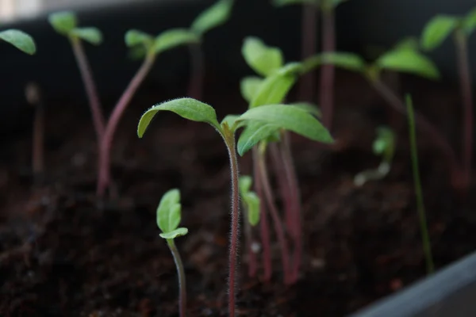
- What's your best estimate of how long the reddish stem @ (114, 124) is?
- 40 millimetres.
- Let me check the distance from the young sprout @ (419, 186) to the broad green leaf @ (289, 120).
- 63 millimetres.
